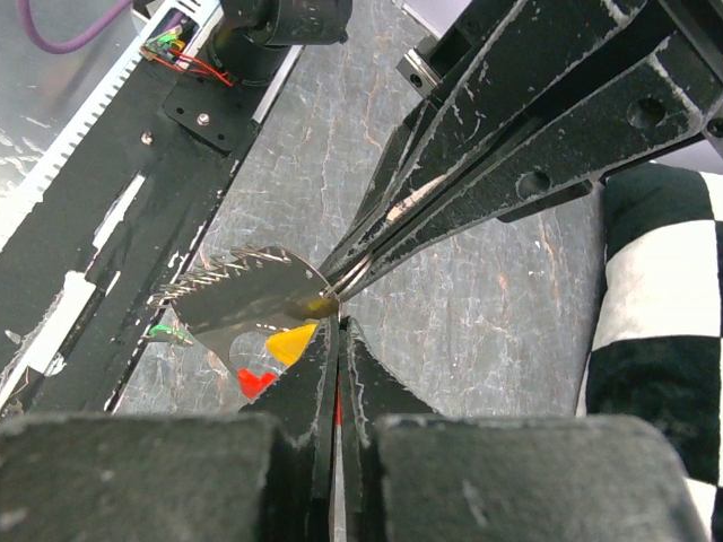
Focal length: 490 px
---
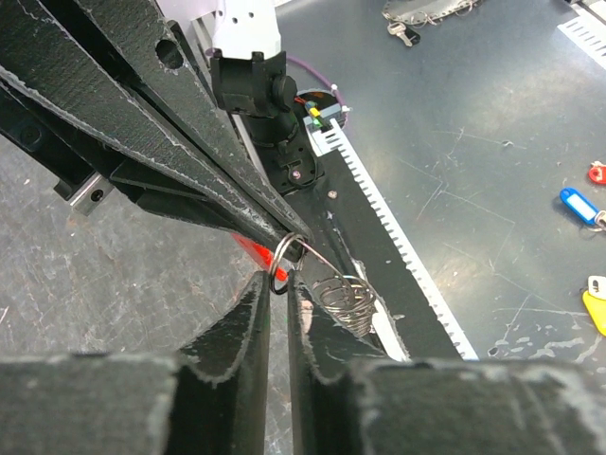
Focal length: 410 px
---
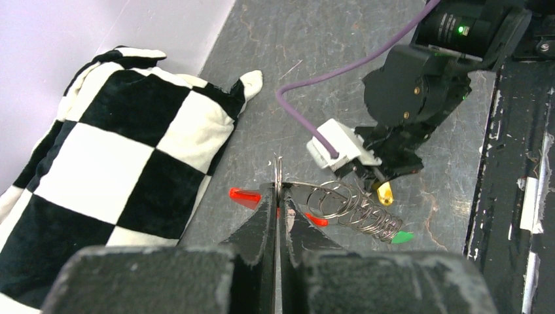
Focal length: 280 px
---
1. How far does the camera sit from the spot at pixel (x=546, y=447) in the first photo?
Roughly 3 cm.
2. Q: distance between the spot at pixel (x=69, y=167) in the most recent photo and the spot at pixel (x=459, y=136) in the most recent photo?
Best guess: 65 cm.
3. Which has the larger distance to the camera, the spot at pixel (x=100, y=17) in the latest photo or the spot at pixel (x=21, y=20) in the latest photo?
It's the spot at pixel (x=100, y=17) in the latest photo.
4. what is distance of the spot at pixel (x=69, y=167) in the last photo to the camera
49 cm or so.
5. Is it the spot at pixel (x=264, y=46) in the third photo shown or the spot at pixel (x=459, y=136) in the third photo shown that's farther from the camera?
The spot at pixel (x=264, y=46) in the third photo shown is more distant.
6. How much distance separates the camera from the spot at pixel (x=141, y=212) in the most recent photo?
Somewhere near 50 cm.
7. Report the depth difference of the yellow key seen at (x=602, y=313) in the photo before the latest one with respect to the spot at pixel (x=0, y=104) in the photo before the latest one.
Roughly 29 cm farther from the camera.
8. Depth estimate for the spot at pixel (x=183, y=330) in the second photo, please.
Approximately 47 cm.
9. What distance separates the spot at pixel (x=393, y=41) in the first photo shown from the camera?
It's 60 cm away.
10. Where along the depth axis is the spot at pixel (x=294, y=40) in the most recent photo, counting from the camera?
The depth is 69 cm.
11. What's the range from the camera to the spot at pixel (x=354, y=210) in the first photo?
Roughly 50 cm from the viewpoint.
